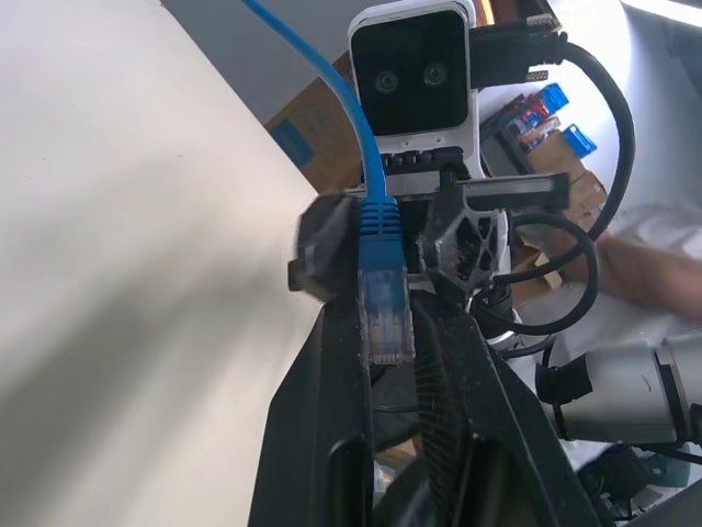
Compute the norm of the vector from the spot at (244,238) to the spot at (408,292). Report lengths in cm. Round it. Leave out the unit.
35
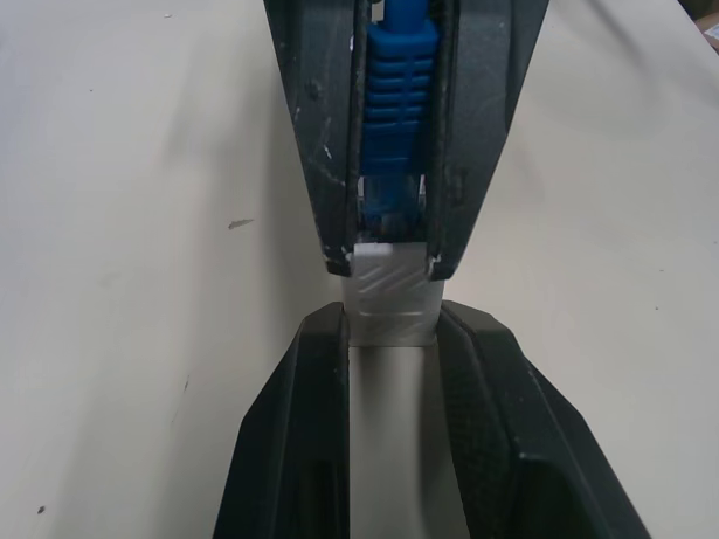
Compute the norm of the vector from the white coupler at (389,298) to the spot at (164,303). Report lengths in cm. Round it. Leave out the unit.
6
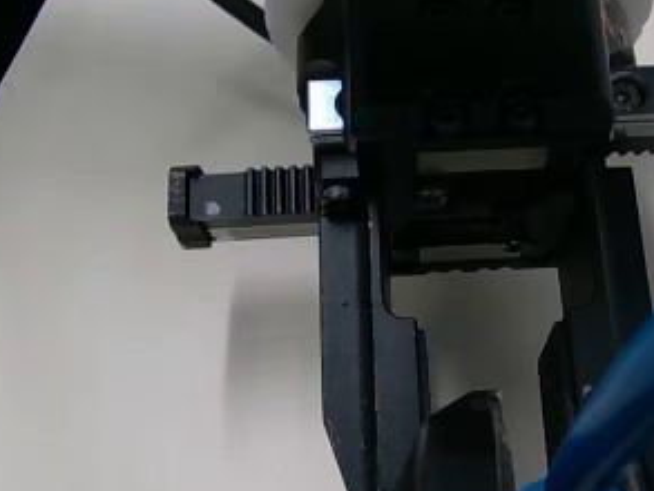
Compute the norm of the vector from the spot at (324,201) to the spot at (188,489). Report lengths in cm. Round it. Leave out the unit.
7
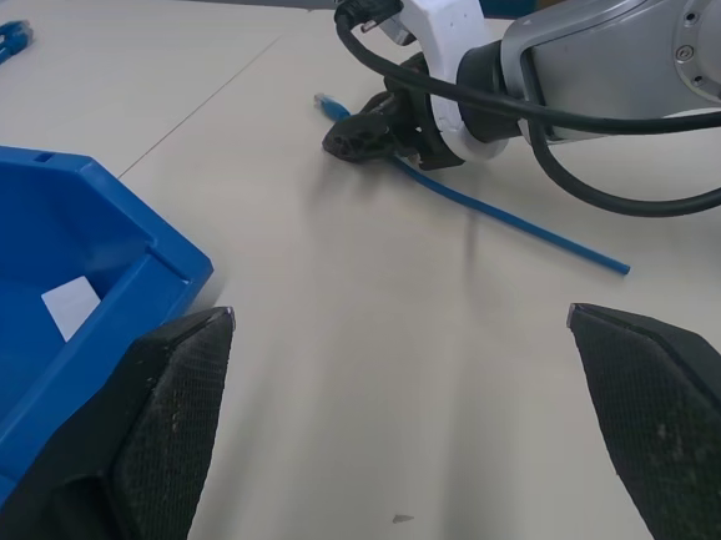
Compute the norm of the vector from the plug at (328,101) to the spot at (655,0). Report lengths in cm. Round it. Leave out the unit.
24
